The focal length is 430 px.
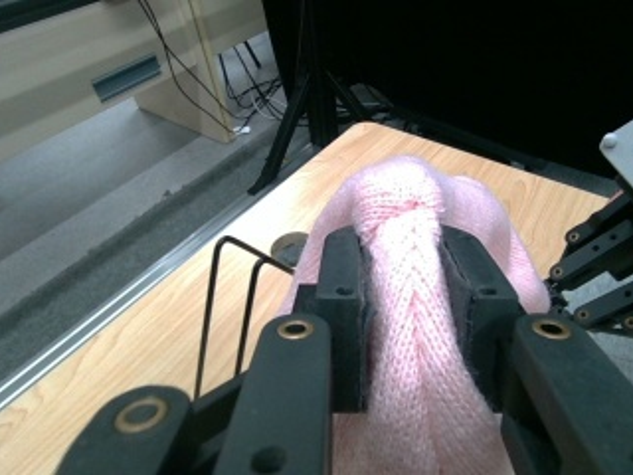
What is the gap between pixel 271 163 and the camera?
1438 mm

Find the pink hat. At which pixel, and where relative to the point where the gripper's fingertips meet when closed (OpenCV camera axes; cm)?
(410, 228), offset (0.1, -0.9, -1.8)

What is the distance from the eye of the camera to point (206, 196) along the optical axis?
1459 mm

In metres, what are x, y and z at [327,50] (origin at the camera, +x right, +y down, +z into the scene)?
(0.036, -0.584, 1.338)

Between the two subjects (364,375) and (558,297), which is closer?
(364,375)

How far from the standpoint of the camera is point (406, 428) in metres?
0.076

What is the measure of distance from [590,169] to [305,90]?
0.906 metres

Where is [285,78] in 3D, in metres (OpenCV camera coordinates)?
(-0.099, -0.533, 1.446)

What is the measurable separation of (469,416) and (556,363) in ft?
0.070

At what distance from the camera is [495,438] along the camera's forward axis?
0.243 ft

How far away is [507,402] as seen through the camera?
0.234ft

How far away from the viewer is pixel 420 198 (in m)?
0.101

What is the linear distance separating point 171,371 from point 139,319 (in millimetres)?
69

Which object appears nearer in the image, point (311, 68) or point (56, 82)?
point (56, 82)

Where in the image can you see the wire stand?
(208, 297)

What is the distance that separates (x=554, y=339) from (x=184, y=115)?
71.01 inches

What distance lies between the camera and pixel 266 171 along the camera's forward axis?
4.743 feet

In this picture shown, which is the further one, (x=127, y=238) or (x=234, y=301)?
(x=127, y=238)

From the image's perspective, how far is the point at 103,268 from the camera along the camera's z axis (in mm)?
1280
